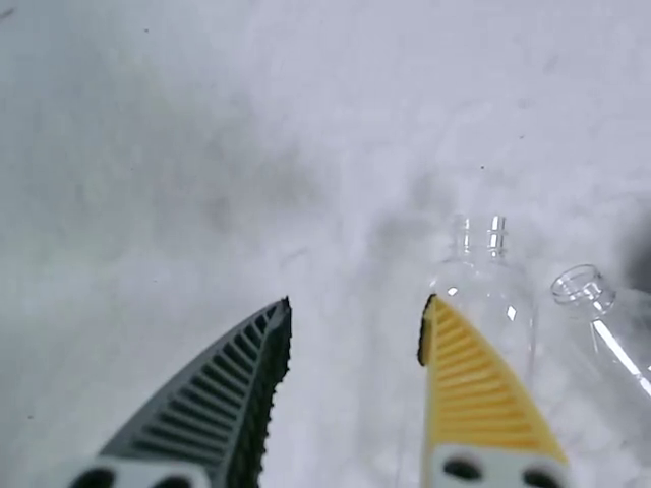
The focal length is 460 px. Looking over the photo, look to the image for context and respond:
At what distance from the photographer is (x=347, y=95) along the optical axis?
0.177 metres

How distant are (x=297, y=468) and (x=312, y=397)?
0.024 metres

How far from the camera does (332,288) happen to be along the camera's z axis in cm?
16.8

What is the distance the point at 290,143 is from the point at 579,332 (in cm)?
14.0

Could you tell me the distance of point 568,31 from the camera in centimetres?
19.9

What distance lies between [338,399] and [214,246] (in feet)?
0.231

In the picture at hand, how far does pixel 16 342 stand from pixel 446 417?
132mm

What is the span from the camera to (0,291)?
5.72 inches

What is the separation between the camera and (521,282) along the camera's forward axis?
18.6cm

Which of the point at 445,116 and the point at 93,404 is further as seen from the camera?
the point at 445,116

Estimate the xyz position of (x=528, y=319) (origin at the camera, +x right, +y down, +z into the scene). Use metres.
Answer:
(0.081, 0.030, 0.184)

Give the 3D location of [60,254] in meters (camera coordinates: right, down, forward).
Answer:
(-0.087, 0.003, 0.151)

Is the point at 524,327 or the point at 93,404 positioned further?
the point at 524,327

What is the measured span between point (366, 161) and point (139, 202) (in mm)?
84

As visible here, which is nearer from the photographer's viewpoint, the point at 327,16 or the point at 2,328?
the point at 2,328

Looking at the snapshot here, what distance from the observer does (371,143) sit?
17.8cm

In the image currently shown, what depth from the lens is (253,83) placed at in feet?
0.558

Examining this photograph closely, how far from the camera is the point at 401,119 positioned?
0.181m

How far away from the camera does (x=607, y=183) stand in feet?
0.649

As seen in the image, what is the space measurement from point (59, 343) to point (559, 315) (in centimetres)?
18.5

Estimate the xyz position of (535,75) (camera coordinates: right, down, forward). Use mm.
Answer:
(89, -72, 195)
